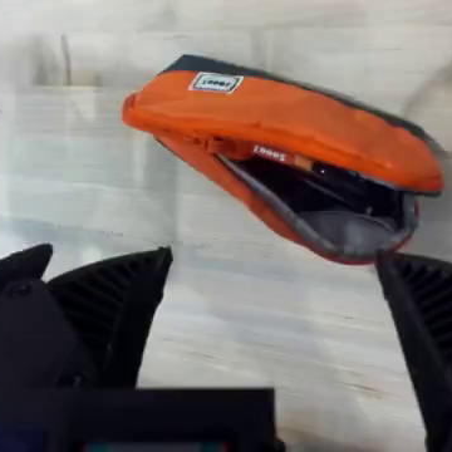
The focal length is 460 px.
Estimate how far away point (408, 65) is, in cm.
32.9
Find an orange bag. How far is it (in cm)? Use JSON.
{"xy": [279, 138], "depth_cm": 27.5}
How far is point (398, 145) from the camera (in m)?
0.285
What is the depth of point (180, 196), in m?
0.415
